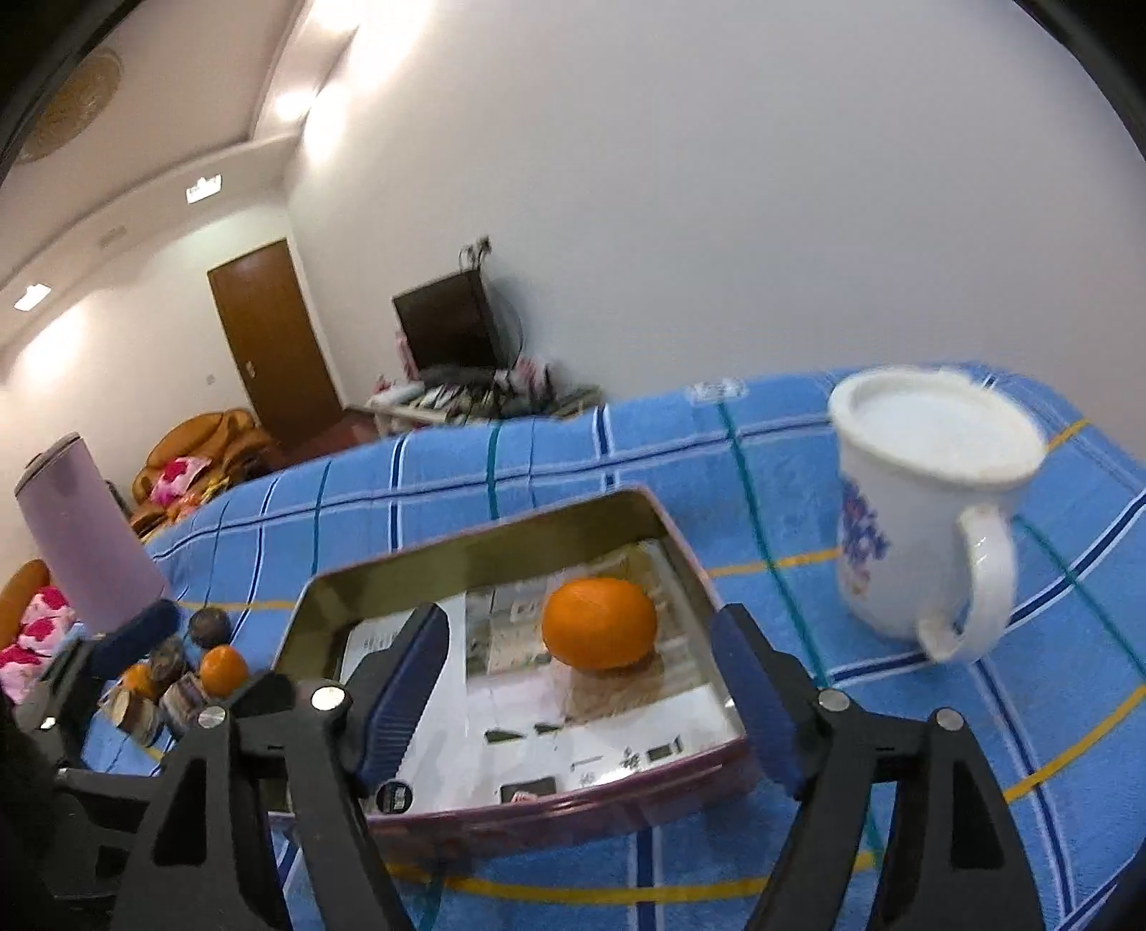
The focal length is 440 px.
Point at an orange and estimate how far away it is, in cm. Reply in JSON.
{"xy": [594, 621], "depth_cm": 16.7}
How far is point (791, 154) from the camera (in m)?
0.71
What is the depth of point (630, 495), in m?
0.23
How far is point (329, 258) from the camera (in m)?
2.77
